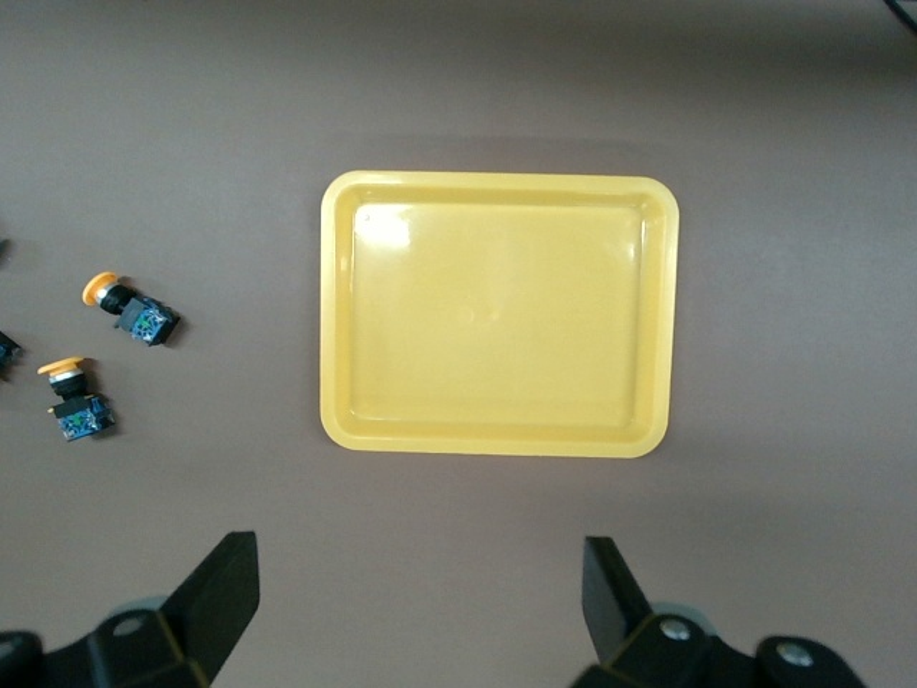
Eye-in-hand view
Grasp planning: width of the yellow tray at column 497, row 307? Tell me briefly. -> Measured across, the yellow tray at column 497, row 307 comes to 33.8 centimeters.
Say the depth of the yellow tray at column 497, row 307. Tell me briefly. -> From the lens, the yellow tray at column 497, row 307 is about 55.3 centimeters away.
